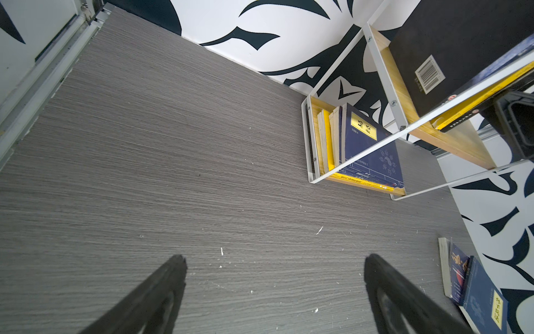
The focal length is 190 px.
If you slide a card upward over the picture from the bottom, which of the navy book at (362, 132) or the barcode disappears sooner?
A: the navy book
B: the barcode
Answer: A
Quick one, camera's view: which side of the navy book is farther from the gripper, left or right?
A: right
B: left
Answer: A
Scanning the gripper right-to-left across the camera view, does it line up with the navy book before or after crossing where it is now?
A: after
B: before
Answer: B
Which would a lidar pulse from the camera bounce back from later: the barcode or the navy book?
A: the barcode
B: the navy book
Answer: B
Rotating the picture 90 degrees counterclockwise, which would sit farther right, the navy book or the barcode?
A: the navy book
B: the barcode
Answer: A
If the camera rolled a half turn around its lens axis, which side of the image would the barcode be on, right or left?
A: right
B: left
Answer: B
